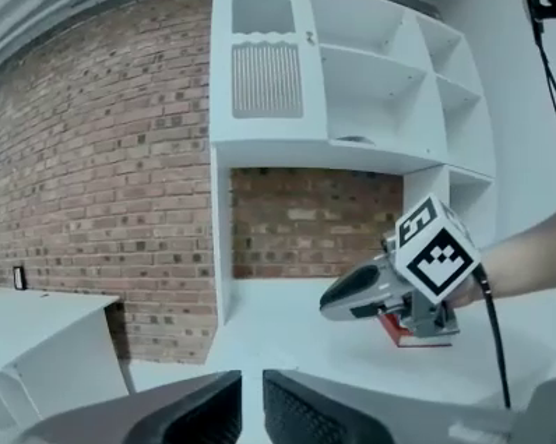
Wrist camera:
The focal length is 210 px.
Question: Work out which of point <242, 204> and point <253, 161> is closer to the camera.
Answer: Point <253, 161>.

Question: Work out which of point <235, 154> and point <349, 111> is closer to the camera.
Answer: Point <235, 154>.

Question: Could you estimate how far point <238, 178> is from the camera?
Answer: 82.7 cm.

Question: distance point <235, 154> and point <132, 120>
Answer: 57.5 cm.

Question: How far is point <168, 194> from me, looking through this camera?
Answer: 79.8 cm.

